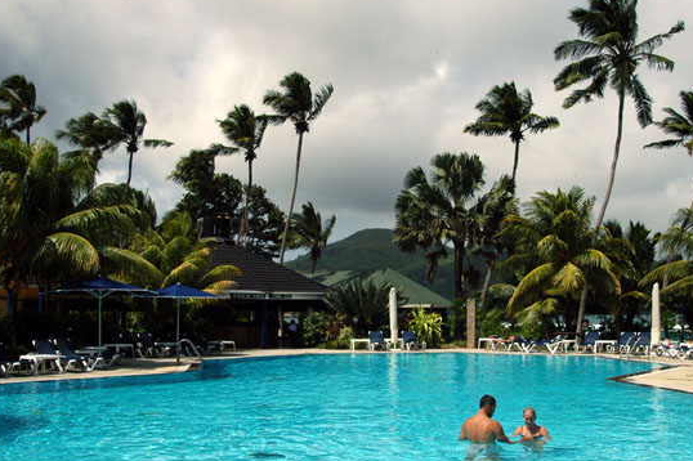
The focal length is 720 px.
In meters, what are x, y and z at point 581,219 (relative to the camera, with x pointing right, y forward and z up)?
(9.05, 27.75, 0.42)

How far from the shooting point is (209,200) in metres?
49.5

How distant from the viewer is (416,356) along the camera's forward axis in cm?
2546

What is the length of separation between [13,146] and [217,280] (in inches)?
398

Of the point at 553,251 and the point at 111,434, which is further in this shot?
the point at 553,251

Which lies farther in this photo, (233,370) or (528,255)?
(528,255)

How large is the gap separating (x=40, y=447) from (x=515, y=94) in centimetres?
3076

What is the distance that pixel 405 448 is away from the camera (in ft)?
30.7

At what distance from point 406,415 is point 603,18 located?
22756 millimetres

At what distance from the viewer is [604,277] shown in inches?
1072

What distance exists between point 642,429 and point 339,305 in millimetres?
19276

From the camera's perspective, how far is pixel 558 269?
2779cm

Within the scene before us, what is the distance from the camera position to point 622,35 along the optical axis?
28944 millimetres

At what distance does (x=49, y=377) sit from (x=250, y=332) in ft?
47.3

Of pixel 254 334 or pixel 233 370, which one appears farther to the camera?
pixel 254 334

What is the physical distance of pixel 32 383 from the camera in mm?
15099

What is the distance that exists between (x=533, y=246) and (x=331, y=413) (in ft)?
59.2

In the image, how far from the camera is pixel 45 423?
35.6ft

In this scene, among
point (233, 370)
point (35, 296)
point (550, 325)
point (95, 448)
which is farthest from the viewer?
point (550, 325)

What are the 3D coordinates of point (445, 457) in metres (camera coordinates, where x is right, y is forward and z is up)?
(1.22, 8.88, -2.82)

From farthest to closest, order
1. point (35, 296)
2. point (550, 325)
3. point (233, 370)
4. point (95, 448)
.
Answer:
point (550, 325) → point (35, 296) → point (233, 370) → point (95, 448)

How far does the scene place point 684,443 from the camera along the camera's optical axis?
9629mm

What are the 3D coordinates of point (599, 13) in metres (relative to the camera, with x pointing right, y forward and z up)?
(10.21, 29.19, 8.75)
